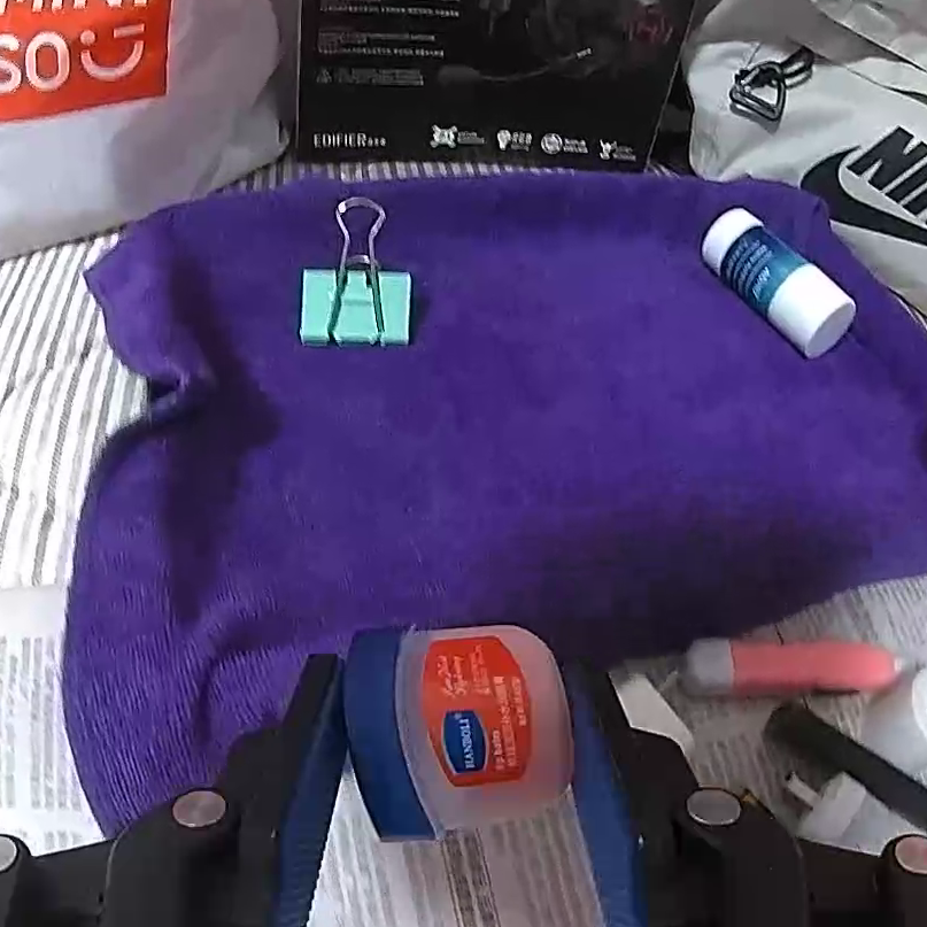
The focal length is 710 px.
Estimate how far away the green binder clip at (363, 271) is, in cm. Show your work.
True size ≈ 3.5 cm
Edge pixels: (304, 271), (398, 271)
Size in the image = 398 - 304 = 94 px
Distance = focal length * true size / size in the image = 710 * 3.5 / 94 = 26.4 cm
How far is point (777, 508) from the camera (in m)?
0.240
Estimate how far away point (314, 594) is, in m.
0.192
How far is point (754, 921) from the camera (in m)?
0.055
